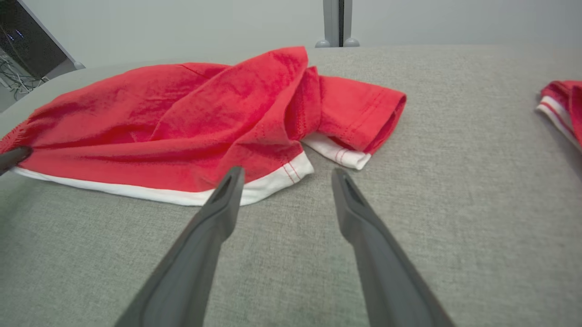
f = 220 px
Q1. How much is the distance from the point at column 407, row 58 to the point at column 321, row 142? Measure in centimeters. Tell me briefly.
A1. roughly 17.0 centimetres

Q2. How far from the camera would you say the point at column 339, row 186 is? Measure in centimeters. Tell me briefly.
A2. Somewhere near 9.2 centimetres.

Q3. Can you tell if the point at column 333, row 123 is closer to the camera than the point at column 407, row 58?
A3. yes

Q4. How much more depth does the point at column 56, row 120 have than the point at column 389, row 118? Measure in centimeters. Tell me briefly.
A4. Roughly 4.6 centimetres farther from the camera.

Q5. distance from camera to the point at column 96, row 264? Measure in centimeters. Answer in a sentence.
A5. The depth is 15.1 centimetres.

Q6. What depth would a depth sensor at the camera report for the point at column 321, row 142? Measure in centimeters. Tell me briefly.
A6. 17.0 centimetres from the camera.

